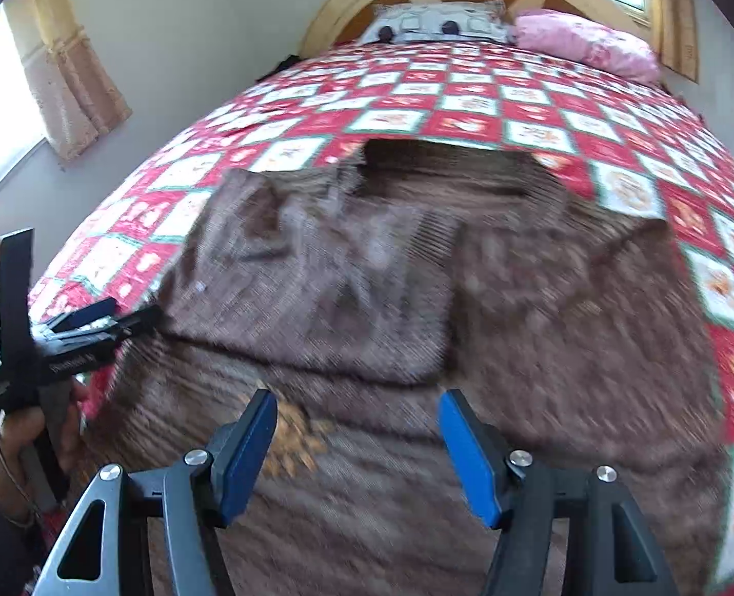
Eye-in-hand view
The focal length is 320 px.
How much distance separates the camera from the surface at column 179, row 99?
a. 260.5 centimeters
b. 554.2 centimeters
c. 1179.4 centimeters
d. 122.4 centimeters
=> d
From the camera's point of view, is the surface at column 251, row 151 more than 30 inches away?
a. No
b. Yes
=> a
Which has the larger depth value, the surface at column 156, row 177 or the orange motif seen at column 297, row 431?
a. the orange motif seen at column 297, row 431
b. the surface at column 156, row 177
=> b
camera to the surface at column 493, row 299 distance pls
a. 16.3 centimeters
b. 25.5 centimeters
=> a
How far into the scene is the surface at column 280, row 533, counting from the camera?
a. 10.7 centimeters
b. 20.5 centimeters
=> a
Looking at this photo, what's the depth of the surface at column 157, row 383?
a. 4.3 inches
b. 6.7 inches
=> b
